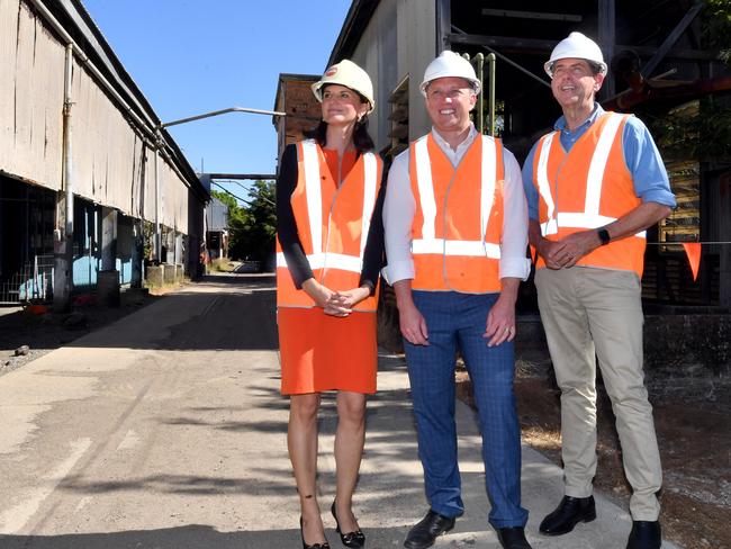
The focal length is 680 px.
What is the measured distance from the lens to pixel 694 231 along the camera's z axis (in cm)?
1247

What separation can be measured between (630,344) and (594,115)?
3.59ft

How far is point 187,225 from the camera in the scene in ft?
129

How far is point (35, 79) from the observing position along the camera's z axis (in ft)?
41.7

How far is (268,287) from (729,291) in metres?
21.5

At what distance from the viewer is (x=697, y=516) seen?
3.60 metres

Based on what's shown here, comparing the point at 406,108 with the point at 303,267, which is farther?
the point at 406,108

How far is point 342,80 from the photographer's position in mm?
3043

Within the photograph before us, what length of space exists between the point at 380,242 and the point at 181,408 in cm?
360

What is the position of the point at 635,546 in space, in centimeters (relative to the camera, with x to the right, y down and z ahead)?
(115, 116, 290)

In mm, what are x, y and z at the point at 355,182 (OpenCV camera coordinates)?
(-43, -417, 3102)

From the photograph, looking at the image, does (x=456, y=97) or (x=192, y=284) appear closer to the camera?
(x=456, y=97)

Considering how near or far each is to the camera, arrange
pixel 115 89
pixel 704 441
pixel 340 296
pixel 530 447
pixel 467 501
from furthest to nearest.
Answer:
pixel 115 89
pixel 704 441
pixel 530 447
pixel 467 501
pixel 340 296

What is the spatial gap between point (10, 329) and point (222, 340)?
13.7 feet

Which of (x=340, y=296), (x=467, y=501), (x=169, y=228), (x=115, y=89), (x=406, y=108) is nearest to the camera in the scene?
(x=340, y=296)

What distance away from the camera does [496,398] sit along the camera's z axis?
3.01m

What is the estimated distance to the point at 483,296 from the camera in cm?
304

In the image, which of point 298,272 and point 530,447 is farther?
point 530,447

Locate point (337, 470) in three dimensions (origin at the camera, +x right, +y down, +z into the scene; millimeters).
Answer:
(-129, 917, 3184)

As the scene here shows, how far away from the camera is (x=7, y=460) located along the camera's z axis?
14.7 ft

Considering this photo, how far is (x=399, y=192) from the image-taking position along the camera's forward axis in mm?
3066

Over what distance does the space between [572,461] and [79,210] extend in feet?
67.9

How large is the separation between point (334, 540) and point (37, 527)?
1.49m
